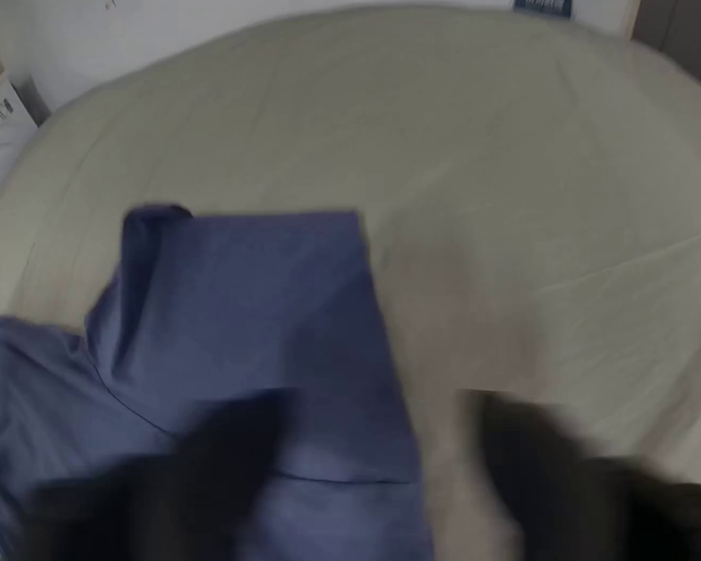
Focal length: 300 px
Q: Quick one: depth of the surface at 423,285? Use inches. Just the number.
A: 6.3
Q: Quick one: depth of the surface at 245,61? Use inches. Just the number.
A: 15.2
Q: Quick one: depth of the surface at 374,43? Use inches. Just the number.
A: 13.6
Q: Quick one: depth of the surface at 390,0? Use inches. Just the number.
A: 21.6
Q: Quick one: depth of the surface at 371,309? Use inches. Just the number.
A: 6.3
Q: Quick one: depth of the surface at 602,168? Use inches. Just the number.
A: 6.9
